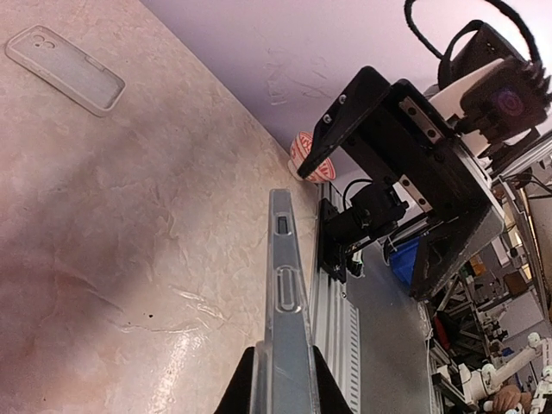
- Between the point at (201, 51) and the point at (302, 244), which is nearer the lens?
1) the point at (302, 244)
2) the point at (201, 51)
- 1)
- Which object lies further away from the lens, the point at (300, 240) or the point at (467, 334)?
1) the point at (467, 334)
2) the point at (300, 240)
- 1)
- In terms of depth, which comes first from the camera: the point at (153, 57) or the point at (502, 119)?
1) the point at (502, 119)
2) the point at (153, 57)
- 1)
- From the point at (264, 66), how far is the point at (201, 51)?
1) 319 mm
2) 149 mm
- 2)
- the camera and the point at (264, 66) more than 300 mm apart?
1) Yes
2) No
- 1)
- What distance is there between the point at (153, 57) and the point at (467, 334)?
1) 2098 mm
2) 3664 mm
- 2)
